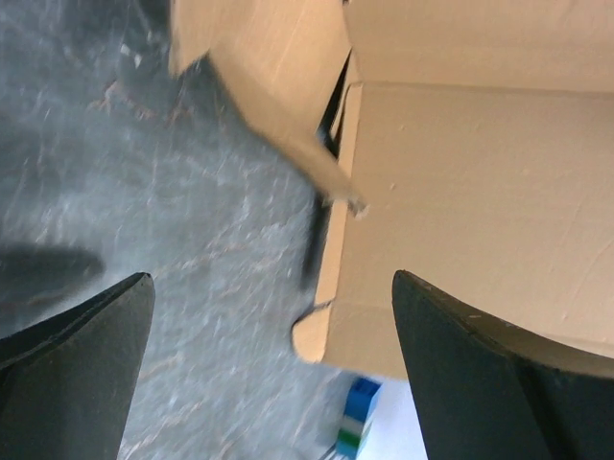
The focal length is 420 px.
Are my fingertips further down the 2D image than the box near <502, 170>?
Yes.
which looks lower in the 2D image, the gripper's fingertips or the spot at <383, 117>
The gripper's fingertips.
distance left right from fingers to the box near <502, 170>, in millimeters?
169 mm right.
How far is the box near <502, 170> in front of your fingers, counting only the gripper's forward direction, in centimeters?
14.6 cm.
